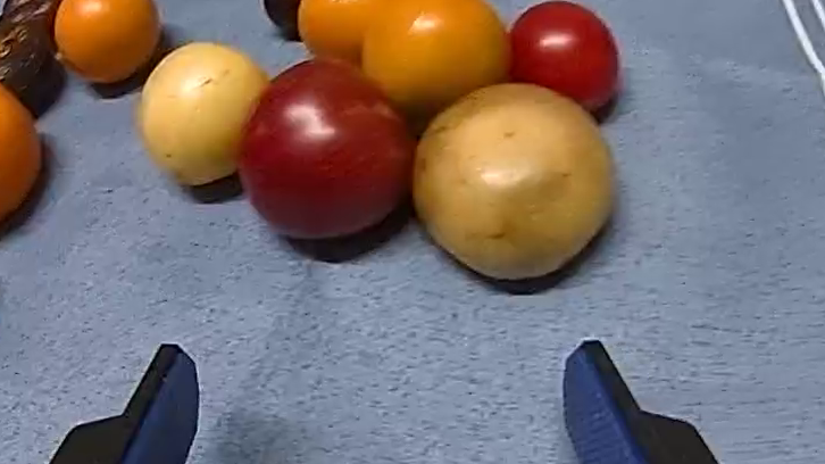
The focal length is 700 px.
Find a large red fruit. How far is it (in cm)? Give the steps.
Location: (327, 151)
Opposite edges: (267, 89), (377, 221)
Apparent size = √((377 − 267)² + (221 − 89)²) = 172 px
Actual size ≈ 3.9 cm
Distance = focal length × actual size / apparent size = 700 × 3.9 / 172 = 15.9 cm
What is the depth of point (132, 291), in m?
0.169
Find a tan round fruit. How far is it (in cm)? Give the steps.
Location: (510, 172)
Opposite edges: (414, 181), (611, 181)
Apparent size = 611 − 414 = 197 px
Actual size ≈ 4.3 cm
Distance = focal length × actual size / apparent size = 700 × 4.3 / 197 = 15.3 cm
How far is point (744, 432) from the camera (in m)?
0.122
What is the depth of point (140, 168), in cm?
19.8
